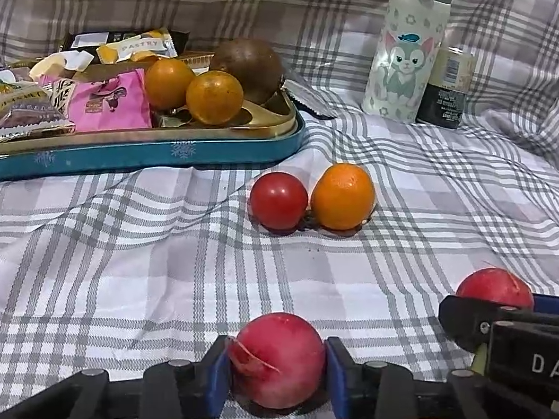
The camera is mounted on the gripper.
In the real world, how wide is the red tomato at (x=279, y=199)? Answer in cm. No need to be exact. Roughly 3 centimeters.
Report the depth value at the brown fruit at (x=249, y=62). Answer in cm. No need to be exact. It's roughly 29 centimeters from the lens.
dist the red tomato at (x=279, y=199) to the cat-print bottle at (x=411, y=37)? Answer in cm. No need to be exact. Looks like 25 centimeters.
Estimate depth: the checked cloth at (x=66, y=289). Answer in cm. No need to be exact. Maybe 18 centimeters.
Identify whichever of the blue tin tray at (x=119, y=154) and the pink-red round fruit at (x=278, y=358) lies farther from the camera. The blue tin tray is more distant.
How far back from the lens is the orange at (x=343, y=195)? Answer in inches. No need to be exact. Roughly 9 inches from the viewpoint.
